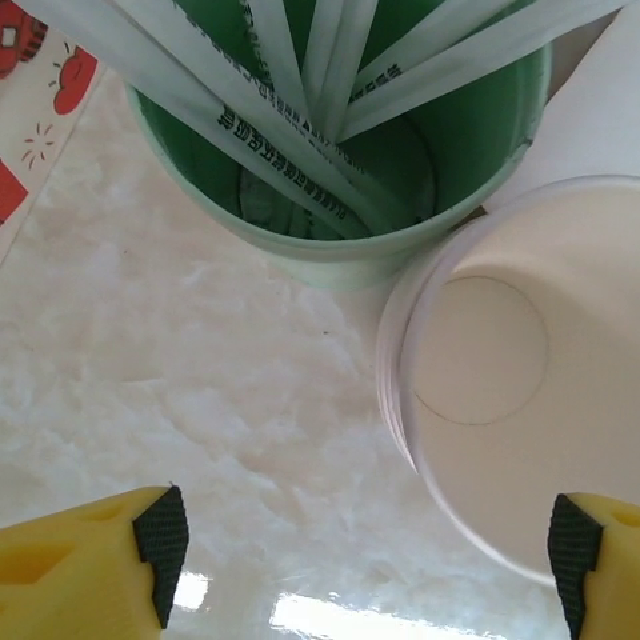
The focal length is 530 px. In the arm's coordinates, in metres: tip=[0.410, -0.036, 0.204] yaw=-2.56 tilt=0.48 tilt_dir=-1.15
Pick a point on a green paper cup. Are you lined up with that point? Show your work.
Green paper cup: at (344, 251)
Where the gripper would land: (336, 394)
Offset right in the image ≈ -0.003 m
Offset up in the image ≈ 0.052 m
Image right, in the arm's axes = (cos(yaw), sin(yaw)) = (cos(-2.56), sin(-2.56)) = (-0.836, -0.549)
Image up, in the arm's axes = (-sin(yaw), cos(yaw)) = (0.549, -0.836)
Move = offset right × image right + offset up × image up = -0.003 × (-0.836, -0.549) + 0.052 × (0.549, -0.836) = (0.031, -0.042) m
New position = tip + move = (0.410, -0.036) + (0.031, -0.042) = (0.441, -0.078) m
Length of the move = √(0.031² + (-0.042)²) = 0.052 m
Lined up (within 0.02 m)? 0.052 ≥ 0.02, so no
